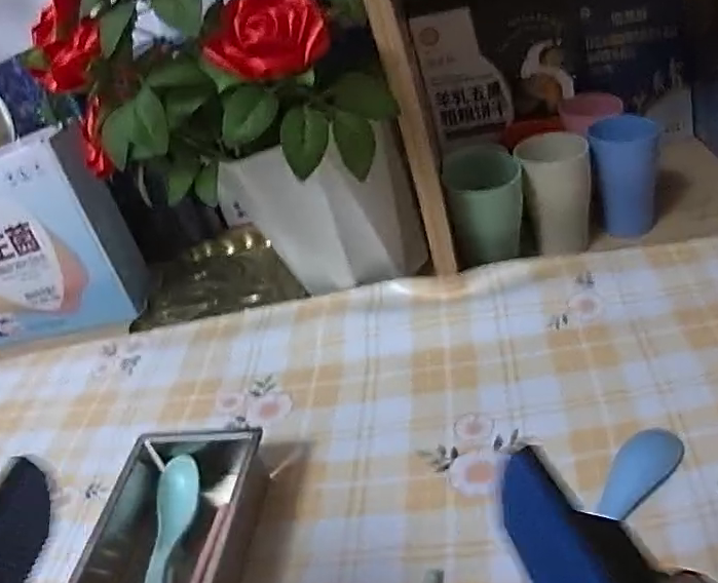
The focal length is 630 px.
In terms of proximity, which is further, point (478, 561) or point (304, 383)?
point (304, 383)

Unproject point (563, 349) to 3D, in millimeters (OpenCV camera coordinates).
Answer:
(152, 42, 452)

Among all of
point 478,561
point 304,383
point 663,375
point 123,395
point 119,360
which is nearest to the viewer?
point 478,561

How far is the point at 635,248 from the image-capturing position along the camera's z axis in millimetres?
523

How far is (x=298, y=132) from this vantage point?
415 mm

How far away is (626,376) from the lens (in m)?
0.411

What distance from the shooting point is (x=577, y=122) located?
0.590 meters

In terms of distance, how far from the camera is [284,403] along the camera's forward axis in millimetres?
478

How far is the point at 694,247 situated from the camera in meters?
0.506

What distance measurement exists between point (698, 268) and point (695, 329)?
0.265 ft

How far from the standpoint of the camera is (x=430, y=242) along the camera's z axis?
515 millimetres

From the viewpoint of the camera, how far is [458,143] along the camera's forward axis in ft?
2.233

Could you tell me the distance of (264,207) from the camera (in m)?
0.525

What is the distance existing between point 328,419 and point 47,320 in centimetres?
44.4

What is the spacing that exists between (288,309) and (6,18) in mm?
648

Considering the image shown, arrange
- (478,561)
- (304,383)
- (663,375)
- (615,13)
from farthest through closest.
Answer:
(615,13) > (304,383) > (663,375) > (478,561)

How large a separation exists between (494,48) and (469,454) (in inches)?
16.84

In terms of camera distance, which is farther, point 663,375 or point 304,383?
point 304,383

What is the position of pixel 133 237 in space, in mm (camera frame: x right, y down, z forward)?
(-280, -68, 756)

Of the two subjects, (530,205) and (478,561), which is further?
(530,205)

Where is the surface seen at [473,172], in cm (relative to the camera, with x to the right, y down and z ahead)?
(10.6, -10.8, 57.4)

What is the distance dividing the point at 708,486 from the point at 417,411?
0.676 feet

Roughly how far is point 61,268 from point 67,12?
1.103ft
